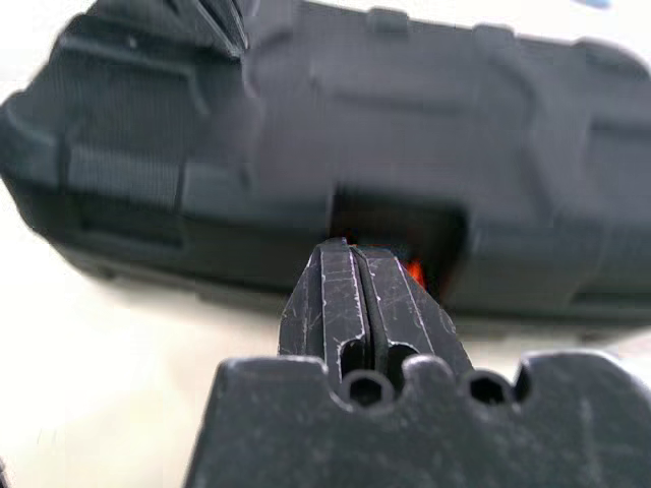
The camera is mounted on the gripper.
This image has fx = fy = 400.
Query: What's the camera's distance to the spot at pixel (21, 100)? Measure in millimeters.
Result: About 119 millimeters.
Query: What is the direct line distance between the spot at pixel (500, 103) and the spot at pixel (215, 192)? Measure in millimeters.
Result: approx 108 millimeters
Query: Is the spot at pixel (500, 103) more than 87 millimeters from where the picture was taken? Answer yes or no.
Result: Yes
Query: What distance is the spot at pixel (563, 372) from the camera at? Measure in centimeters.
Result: That's 5.0 centimeters.
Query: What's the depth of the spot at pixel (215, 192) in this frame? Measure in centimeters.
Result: That's 11.2 centimeters.
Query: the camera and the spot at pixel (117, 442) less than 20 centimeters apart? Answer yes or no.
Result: Yes
